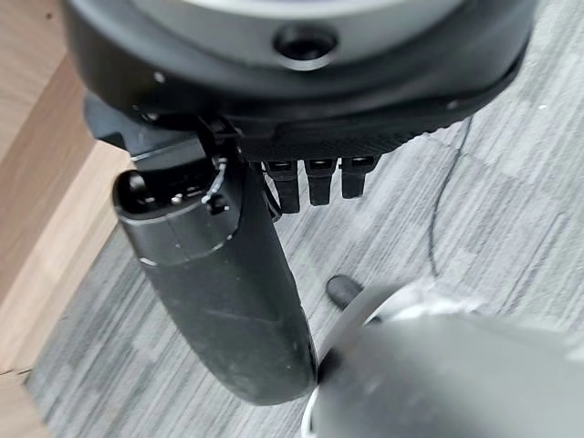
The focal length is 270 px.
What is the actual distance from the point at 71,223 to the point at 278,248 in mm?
707

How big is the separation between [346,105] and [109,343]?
2.659 feet

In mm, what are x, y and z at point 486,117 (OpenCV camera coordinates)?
(393, -222, 553)

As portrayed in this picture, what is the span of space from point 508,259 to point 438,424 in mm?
575

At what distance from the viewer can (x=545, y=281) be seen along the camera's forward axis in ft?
1.669

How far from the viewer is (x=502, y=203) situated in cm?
54.5

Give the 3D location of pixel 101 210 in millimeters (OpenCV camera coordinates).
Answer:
(-406, -39, 598)

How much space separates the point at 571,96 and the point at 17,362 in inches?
50.83

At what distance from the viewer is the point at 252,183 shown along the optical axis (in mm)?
70

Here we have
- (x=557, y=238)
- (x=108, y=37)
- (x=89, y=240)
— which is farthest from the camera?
(x=89, y=240)

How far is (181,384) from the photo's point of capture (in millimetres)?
616

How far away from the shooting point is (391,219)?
57.8 cm

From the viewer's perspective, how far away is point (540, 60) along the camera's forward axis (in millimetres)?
531

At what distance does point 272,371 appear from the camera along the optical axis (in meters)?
0.091

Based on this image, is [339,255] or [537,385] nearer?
[537,385]

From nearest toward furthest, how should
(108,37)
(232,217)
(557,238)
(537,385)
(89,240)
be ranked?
1. (108,37)
2. (232,217)
3. (537,385)
4. (557,238)
5. (89,240)

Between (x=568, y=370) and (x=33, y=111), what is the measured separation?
949mm

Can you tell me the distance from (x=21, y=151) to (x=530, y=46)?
3.683 feet

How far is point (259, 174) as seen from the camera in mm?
80

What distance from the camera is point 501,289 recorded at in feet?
1.727

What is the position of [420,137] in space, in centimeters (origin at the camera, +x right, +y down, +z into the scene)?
(26.8, -18.8, 57.0)

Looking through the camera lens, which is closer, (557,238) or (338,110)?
(338,110)

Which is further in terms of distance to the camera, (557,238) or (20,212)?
(20,212)
